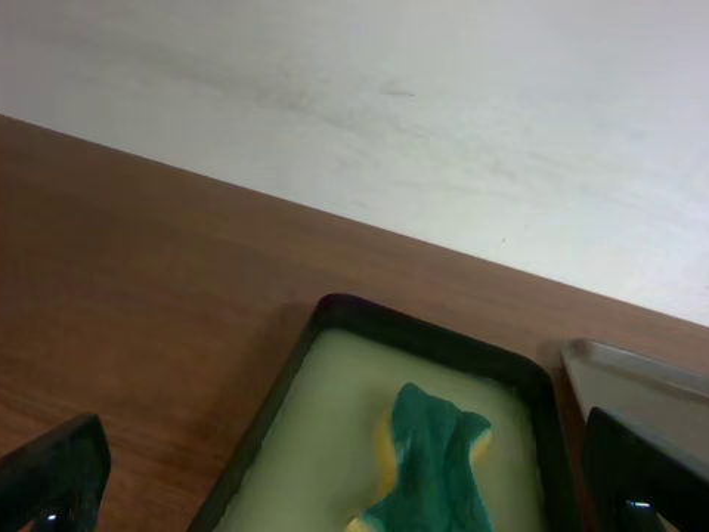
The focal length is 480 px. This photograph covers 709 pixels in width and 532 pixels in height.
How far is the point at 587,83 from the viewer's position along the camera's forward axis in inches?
20.88

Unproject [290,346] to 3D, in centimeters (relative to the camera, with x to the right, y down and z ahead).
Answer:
(-5.1, 6.4, 38.1)

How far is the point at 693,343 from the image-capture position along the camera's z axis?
567mm

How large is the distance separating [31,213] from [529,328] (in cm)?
50.5

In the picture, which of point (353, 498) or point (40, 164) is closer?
point (353, 498)

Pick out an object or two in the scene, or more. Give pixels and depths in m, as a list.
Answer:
- plain white wall (467, 120): 0.565 m

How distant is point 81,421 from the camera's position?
0.286 feet

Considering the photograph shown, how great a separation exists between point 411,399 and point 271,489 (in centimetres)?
10.4

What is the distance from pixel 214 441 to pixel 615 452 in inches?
9.87

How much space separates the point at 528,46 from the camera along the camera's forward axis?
0.523 m

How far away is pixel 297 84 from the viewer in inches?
22.63

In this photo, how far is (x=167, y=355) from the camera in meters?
0.338

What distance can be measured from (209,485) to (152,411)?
0.207 ft

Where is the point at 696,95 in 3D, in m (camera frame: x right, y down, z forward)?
(0.371, -0.185, 0.519)

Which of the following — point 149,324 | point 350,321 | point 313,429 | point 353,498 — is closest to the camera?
point 353,498

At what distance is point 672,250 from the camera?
594 mm

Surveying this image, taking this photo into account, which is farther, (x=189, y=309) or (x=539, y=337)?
(x=539, y=337)

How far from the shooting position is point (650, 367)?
1.591ft
